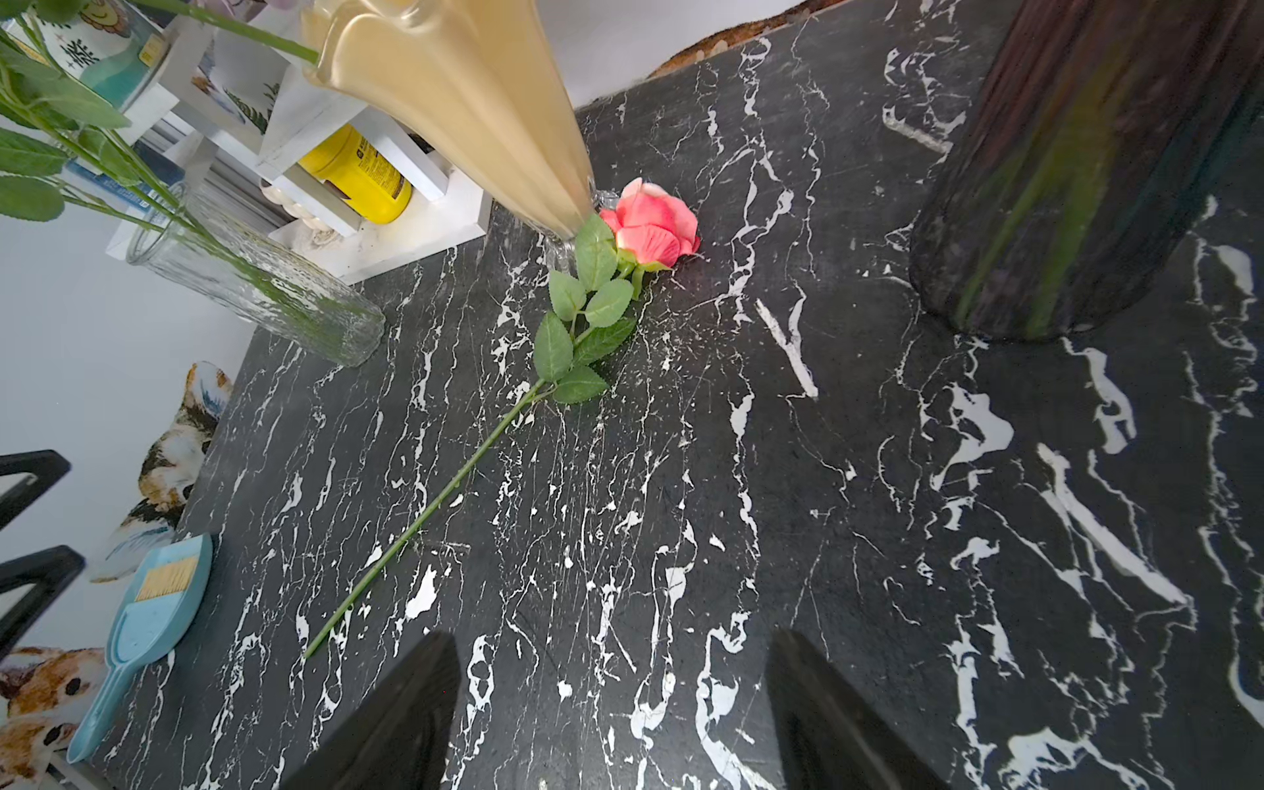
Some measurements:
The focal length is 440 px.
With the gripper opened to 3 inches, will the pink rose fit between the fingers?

Yes

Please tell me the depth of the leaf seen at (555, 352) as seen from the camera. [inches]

14.3 inches

